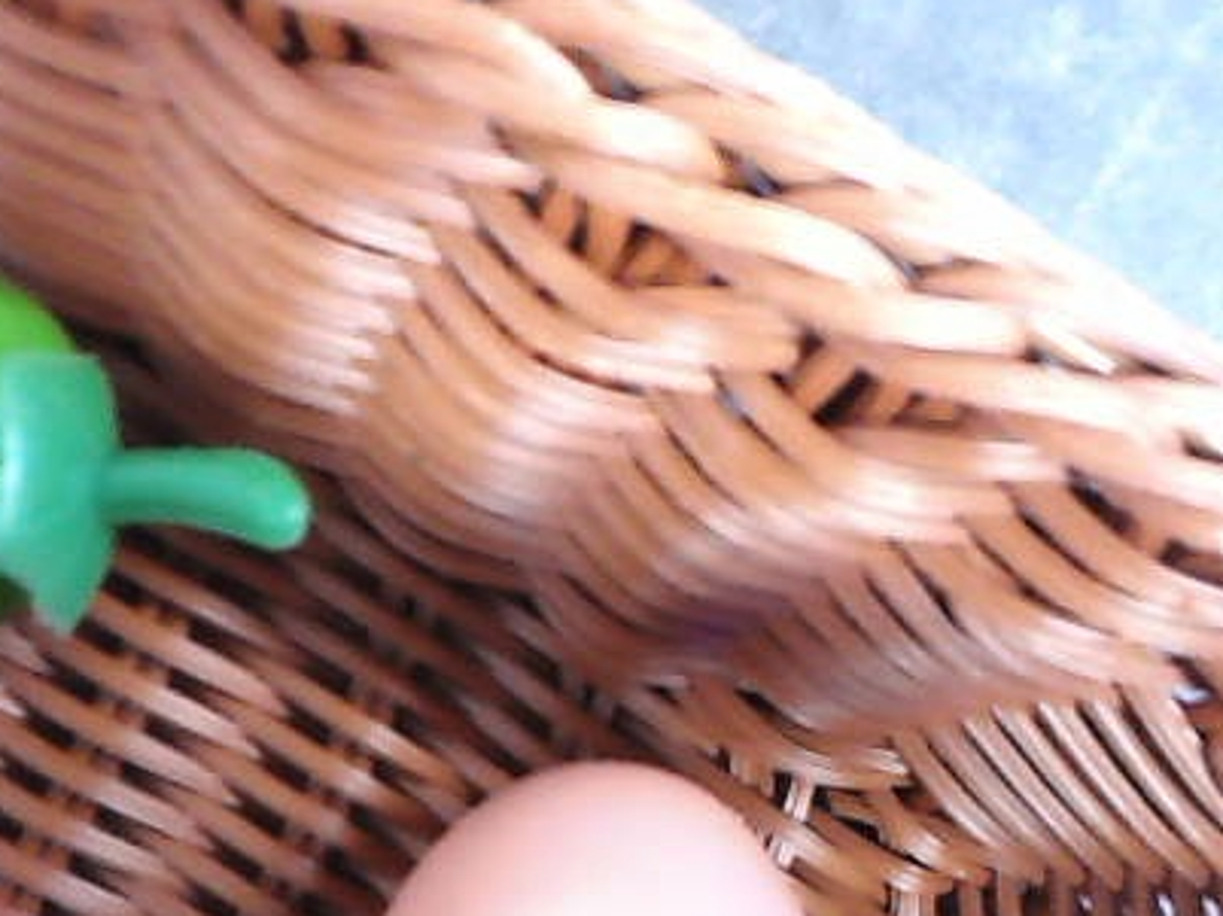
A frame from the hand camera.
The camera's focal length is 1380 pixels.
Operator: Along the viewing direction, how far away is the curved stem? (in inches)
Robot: 4.1 in
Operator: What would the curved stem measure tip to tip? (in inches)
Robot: 0.6 in
